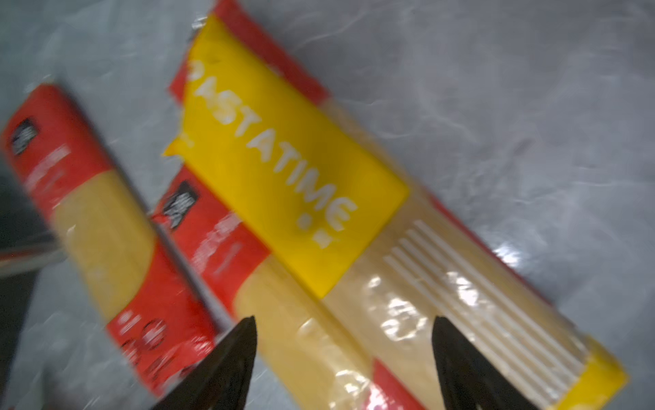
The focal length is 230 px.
Tell me the distance from the viewpoint to the spot at pixel (532, 285).

5.6 inches

what depth is the spot at pixel (115, 224) at

8.4 inches

I'd like to know the distance between the yellow pack seen at (294, 166) and the spot at pixel (294, 271).

2.4 inches

Kindly provide the distance between the spot at pixel (115, 224) and the spot at pixel (223, 73).

7.5 inches

What's the range from the camera to the yellow pack seen at (294, 166)?

4.8 inches

I need to know which of the spot at pixel (94, 155) and the spot at pixel (593, 277) is farther from the camera.

the spot at pixel (94, 155)

